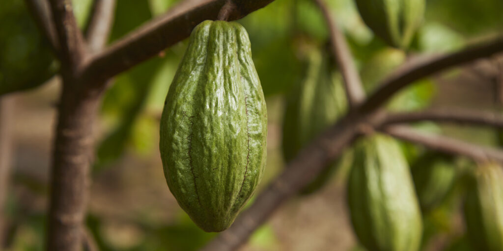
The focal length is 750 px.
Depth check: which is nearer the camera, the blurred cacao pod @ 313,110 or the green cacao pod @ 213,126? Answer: green cacao pod
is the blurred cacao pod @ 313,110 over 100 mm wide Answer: No.
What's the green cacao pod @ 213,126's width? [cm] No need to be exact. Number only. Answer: 8
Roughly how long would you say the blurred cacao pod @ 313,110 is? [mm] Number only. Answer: 180
